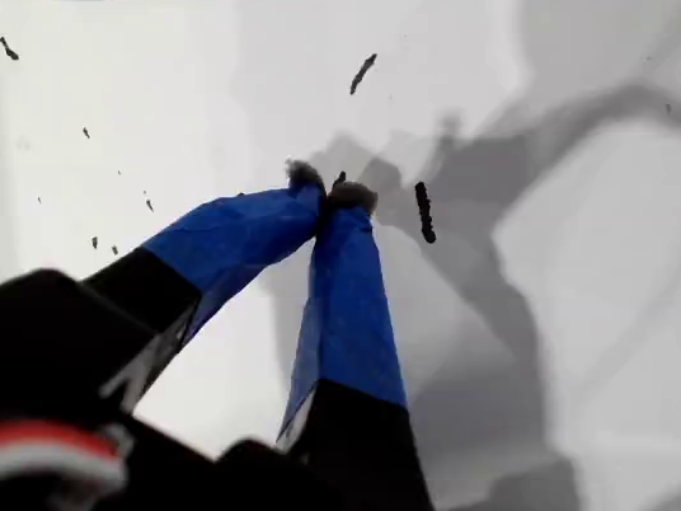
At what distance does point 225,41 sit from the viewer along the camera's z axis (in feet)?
0.685

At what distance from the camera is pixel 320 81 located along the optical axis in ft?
0.638

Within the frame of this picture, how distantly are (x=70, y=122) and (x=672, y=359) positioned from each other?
0.233m

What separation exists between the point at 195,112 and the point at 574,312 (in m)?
0.143

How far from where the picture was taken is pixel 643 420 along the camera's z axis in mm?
171

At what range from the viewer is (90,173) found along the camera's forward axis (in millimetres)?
259

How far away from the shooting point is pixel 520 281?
0.178m

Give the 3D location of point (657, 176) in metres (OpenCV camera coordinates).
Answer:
(0.077, -0.019, 0.156)

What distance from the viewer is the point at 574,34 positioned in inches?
6.18

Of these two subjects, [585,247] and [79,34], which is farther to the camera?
[79,34]

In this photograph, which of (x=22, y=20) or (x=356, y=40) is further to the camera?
(x=22, y=20)

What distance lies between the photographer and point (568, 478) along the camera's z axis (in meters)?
0.185

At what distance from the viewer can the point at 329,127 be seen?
19.6cm

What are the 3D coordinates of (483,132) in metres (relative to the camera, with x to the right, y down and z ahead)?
(0.039, -0.034, 0.173)

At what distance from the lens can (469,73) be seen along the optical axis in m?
0.171

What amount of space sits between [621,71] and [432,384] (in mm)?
105

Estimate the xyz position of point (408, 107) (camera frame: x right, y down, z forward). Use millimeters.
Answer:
(20, -43, 182)

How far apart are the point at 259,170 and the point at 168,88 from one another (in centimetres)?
4.9

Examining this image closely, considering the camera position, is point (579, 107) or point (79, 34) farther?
point (79, 34)

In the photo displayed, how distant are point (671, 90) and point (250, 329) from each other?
0.155m

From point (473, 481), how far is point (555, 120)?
0.114 metres
